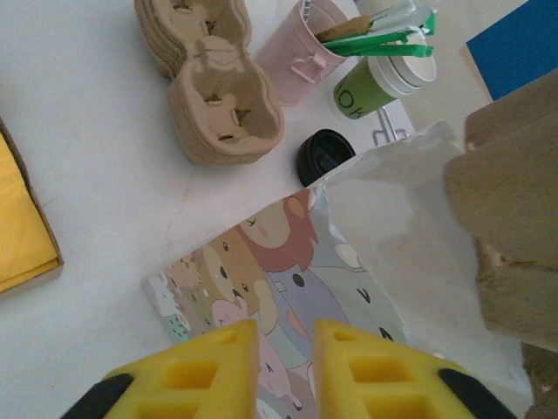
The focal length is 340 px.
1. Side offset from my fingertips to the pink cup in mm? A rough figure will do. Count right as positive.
+12
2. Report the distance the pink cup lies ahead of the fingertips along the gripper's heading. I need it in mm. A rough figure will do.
382
